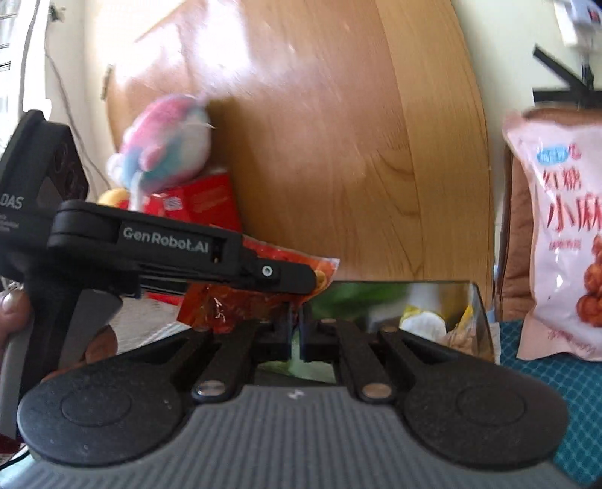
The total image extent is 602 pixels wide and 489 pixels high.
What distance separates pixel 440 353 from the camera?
0.07 m

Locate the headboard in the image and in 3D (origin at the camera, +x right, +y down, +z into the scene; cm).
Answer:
(338, 131), at (5.3, -13.0, 31.2)

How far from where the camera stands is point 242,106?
1.212 feet

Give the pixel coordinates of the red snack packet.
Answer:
(233, 301)

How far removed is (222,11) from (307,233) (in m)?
0.38

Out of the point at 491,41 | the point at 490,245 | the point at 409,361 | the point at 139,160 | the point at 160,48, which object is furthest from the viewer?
the point at 160,48

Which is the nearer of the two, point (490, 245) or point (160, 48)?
point (490, 245)

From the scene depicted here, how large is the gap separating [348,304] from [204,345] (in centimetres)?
18.4

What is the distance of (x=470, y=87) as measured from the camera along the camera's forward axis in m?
0.21

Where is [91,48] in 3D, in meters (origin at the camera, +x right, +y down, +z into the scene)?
(-0.615, -0.590, 0.529)

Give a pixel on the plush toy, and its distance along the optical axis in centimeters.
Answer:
(165, 143), 31.7 centimeters

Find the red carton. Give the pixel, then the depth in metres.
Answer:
(203, 203), 0.375 metres

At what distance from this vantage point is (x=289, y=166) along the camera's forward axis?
0.37 metres

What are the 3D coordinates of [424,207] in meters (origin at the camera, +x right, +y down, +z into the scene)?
(0.153, -0.041, 0.302)

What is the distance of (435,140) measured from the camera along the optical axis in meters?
0.26

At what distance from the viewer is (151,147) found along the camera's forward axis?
31.0cm

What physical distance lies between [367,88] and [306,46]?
98mm

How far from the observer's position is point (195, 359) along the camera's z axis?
71 millimetres

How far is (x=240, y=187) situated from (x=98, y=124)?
0.57 m

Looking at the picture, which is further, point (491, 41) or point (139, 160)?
point (139, 160)

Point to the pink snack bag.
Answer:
[560,233]

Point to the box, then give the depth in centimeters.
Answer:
[478, 301], 17.3 centimeters

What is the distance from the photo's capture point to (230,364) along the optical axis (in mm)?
67
